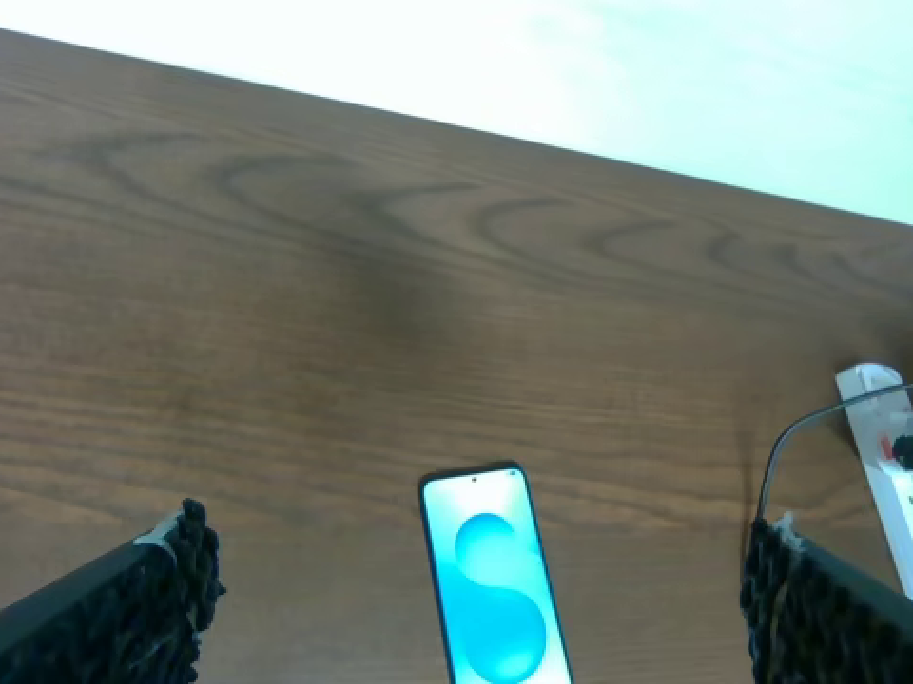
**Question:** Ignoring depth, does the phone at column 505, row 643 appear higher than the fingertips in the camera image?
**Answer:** no

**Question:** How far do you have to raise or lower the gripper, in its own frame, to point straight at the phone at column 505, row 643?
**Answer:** 26.2 centimeters down

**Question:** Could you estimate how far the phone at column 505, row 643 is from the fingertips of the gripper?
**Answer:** 32.3 centimeters

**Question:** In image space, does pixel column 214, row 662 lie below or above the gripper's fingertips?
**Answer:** below

